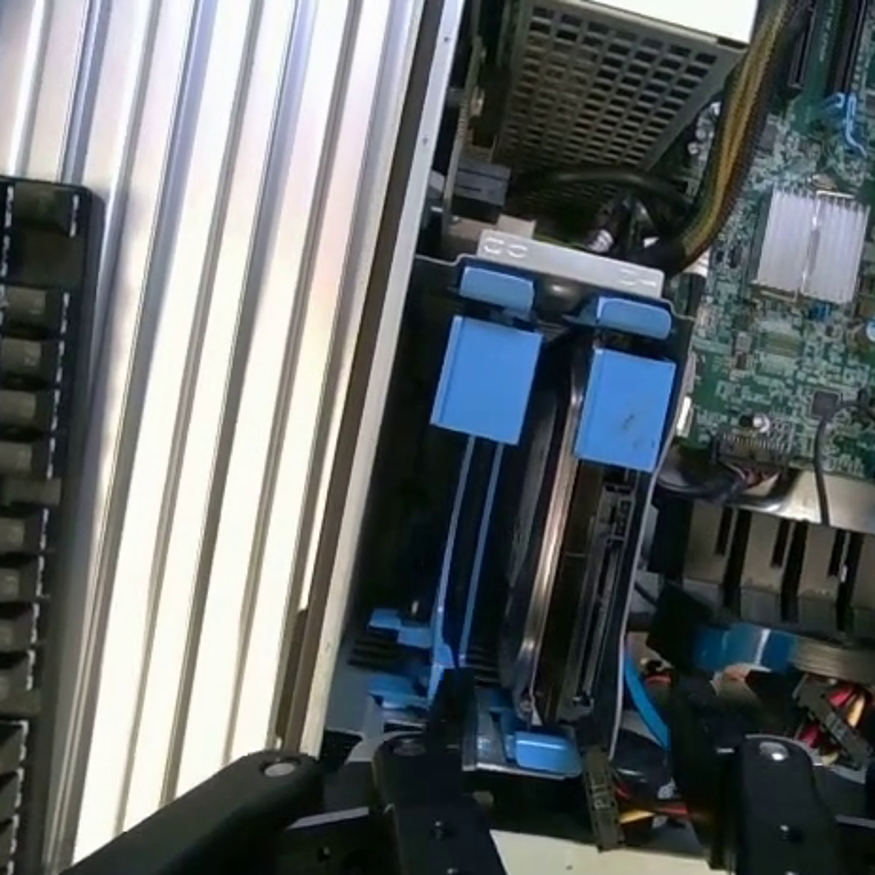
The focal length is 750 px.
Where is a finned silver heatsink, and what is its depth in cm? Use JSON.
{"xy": [811, 250], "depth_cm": 31.4}
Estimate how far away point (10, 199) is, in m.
0.28
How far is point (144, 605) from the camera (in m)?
0.33
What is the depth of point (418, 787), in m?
0.09
